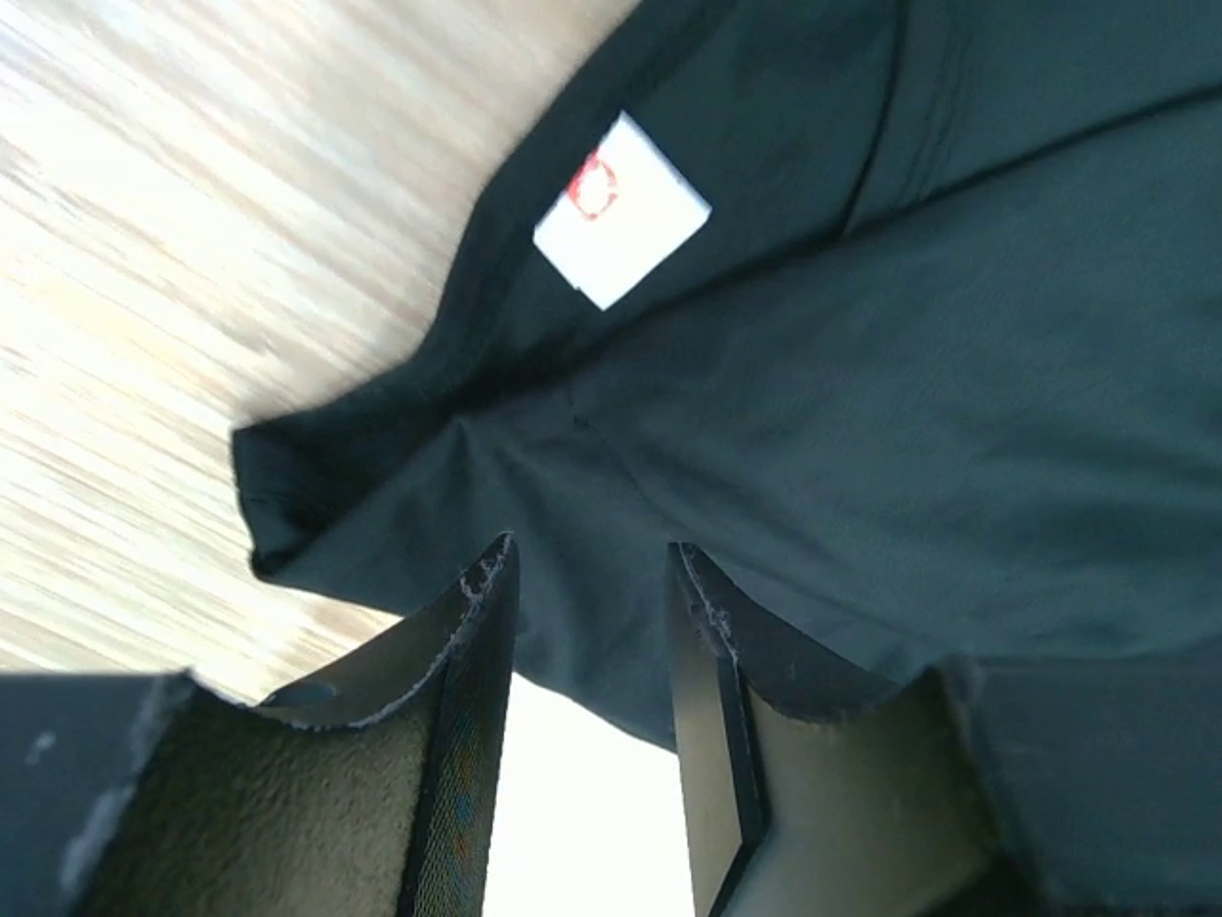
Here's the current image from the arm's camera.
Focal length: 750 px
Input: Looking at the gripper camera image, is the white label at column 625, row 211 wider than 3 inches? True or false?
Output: false
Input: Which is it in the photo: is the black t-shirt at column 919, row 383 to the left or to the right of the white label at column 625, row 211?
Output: right
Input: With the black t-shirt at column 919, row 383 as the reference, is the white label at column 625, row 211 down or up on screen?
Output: up
